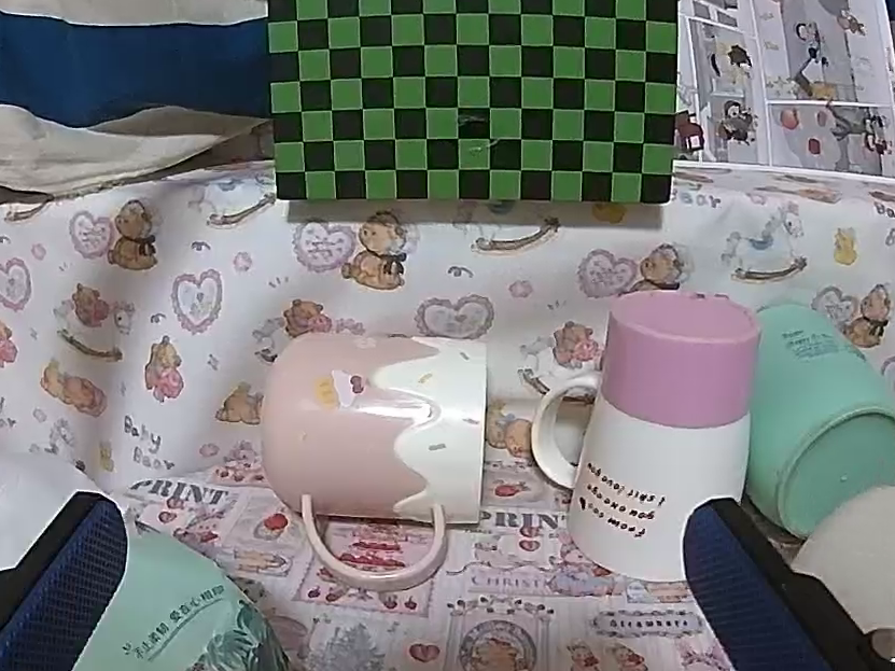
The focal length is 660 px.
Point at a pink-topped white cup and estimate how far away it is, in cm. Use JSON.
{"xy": [662, 441], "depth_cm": 23.3}
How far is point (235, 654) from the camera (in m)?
0.17
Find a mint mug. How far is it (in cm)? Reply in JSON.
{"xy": [824, 430], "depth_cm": 22.6}
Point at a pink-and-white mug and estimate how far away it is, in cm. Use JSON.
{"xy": [372, 441], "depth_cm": 25.7}
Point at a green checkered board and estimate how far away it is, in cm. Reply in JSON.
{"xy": [469, 64], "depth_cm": 25.7}
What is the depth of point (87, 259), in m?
0.33
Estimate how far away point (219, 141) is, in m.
0.36
